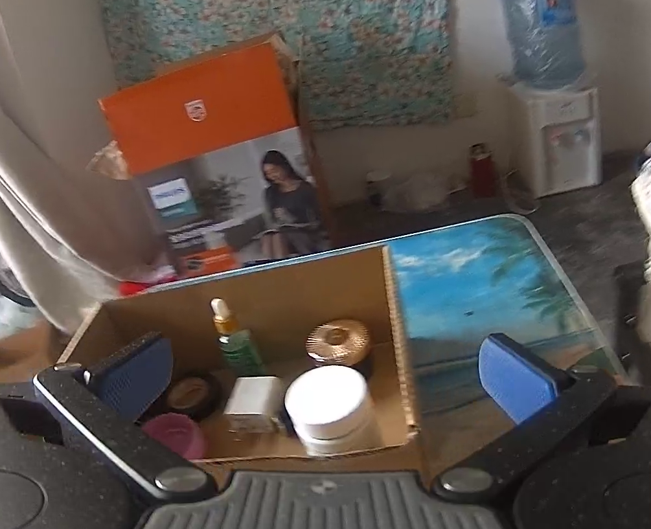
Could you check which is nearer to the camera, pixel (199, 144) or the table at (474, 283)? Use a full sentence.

Of the table at (474, 283) and pixel (199, 144), the one nearer the lens is the table at (474, 283).

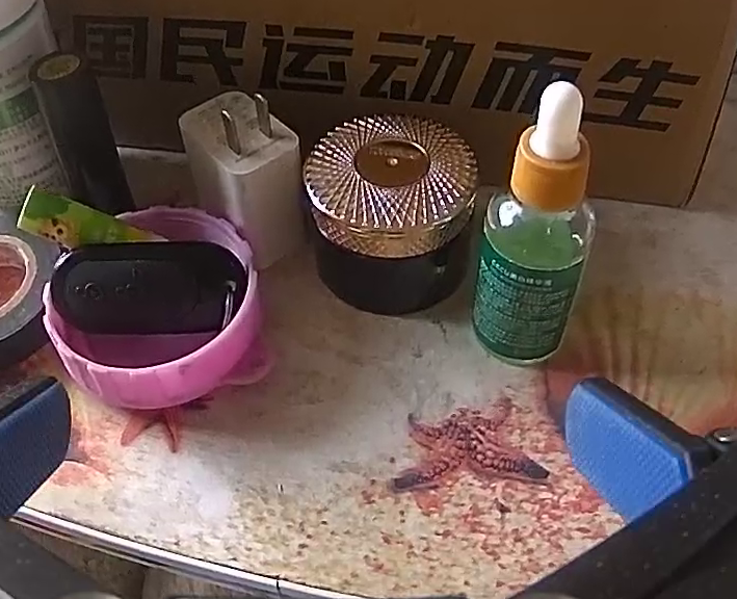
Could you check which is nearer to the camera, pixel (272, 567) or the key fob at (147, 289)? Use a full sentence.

Of the key fob at (147, 289) and pixel (272, 567), the one nearer the lens is pixel (272, 567).

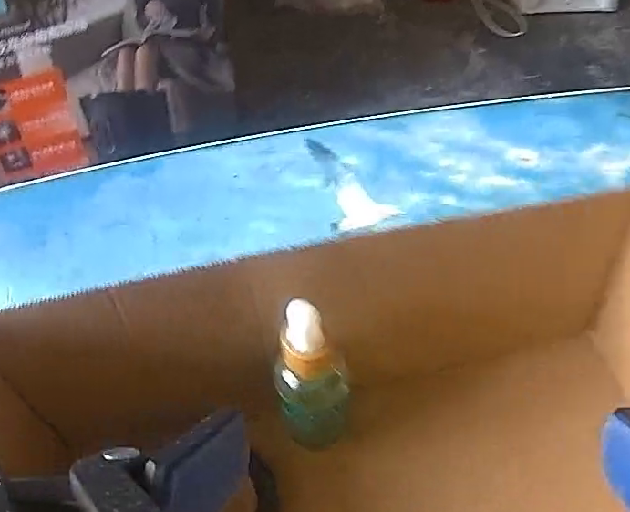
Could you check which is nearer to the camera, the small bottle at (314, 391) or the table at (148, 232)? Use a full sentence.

Of the table at (148, 232) and the small bottle at (314, 391), the one nearer the lens is the small bottle.

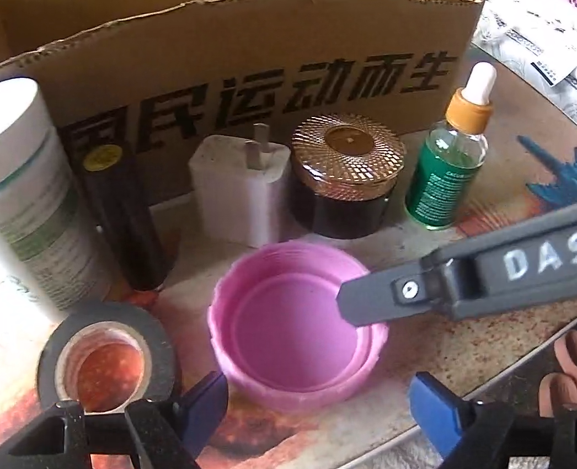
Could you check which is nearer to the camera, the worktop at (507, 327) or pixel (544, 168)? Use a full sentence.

Of pixel (544, 168) and the worktop at (507, 327), the one nearer the lens is the worktop at (507, 327).

